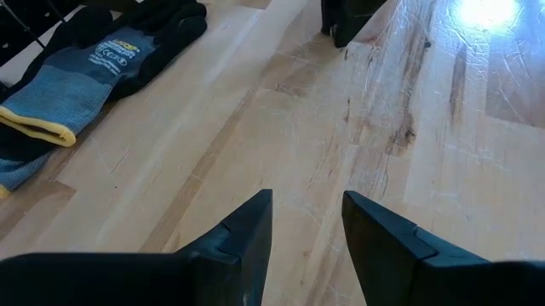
Prompt: I'm wondering how far the spot at (341, 188) is from the spot at (223, 235). Use cm.
Response: 13.1

Prompt: Depth reading at the spot at (319, 27) in cm?
Response: 27.9

Prompt: Which sits closer to the camera, the spot at (524, 138) or the spot at (442, 76), in this frame?
Response: spot at (524, 138)

Prompt: Which of the spot at (223, 235) and the spot at (341, 188) is the camera farther from?
Response: spot at (341, 188)

Prompt: How far are the spot at (157, 226) and the spot at (319, 27) from each other in cm?
Response: 23.7

